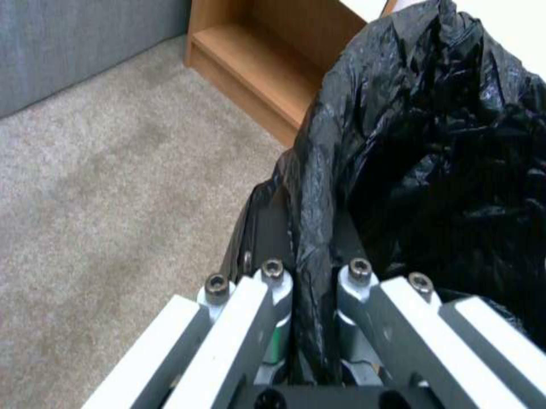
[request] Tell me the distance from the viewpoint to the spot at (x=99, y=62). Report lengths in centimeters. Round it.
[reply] 55 cm
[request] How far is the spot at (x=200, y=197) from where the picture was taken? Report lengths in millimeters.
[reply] 509 mm
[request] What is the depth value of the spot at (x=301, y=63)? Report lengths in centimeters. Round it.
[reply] 81 cm
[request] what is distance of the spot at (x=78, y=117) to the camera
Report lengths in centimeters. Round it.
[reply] 49 cm
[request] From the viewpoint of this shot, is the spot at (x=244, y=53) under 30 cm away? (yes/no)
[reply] no
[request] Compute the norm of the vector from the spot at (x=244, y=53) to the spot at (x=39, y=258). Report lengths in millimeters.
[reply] 544 mm
